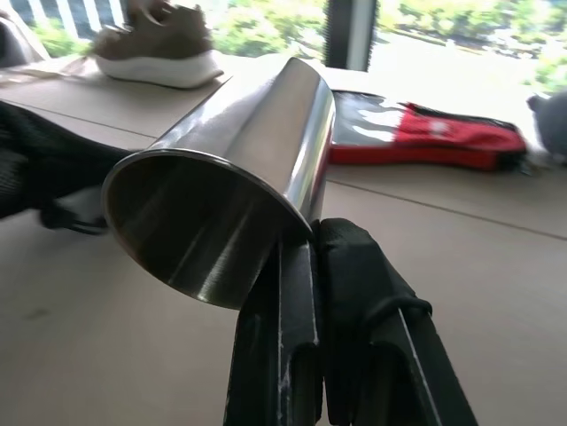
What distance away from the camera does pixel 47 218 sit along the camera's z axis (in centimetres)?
24.0

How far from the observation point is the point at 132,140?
1.345ft

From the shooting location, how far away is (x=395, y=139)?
0.345 meters

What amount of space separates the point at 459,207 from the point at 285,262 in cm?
27.8

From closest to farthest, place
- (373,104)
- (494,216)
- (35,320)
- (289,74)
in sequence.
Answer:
(289,74) < (35,320) < (494,216) < (373,104)

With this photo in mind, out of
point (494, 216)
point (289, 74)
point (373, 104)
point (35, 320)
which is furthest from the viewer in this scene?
point (373, 104)

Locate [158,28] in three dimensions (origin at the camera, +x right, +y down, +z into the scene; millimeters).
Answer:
(-176, -269, 505)

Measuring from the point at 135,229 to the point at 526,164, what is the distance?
375 millimetres

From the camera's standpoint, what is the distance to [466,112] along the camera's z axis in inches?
18.61

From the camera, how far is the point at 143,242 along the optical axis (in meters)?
0.103

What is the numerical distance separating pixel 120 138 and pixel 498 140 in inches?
16.42

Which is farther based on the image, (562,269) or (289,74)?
(562,269)

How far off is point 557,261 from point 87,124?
20.62 inches

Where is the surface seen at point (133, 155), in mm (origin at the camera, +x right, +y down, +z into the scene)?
(-34, -13, 82)

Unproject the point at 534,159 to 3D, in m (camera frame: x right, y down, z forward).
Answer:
(0.256, -0.053, 0.343)

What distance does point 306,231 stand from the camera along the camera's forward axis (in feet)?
0.251

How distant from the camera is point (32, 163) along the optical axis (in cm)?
21.7

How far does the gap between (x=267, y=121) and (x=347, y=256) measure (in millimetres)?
49

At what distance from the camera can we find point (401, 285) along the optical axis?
64mm

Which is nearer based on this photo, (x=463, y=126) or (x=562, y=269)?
(x=562, y=269)

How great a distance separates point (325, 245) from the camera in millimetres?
74

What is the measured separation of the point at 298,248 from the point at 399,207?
0.826ft
